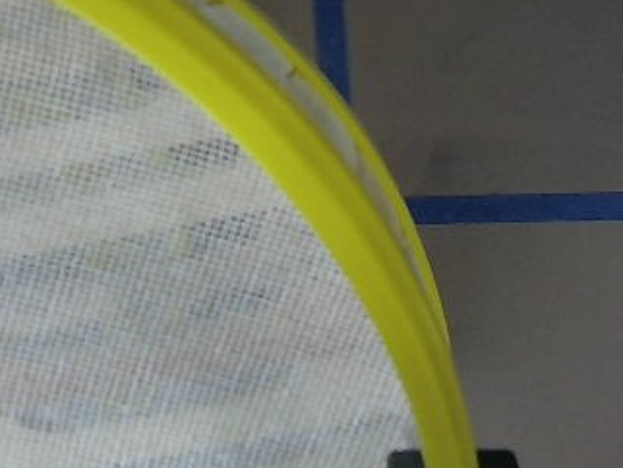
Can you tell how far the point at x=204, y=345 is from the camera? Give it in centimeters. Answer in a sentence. Seen from the camera, the point at x=204, y=345 lies at a depth of 16.0cm.
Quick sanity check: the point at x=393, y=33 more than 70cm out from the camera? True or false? false
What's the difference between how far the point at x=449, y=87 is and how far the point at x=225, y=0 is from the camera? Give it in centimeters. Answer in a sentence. Along the optical axis, the point at x=449, y=87 is offset behind the point at x=225, y=0 by 15.6cm.
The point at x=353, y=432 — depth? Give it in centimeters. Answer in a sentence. As far as I can tell, the point at x=353, y=432 is 15.8cm from the camera.
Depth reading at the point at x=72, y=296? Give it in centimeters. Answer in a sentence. Seen from the camera, the point at x=72, y=296 lies at a depth of 16.2cm.
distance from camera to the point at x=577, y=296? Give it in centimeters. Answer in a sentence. Relative to the camera, the point at x=577, y=296 sits at a depth of 30.3cm.
